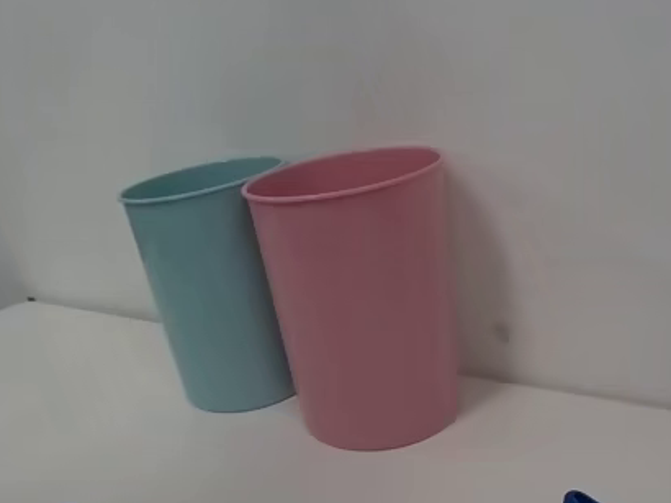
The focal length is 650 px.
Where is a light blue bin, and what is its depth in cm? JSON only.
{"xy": [210, 284], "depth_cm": 58.8}
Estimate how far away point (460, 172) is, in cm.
53.8
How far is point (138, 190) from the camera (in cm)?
65.5
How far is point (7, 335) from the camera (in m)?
0.985
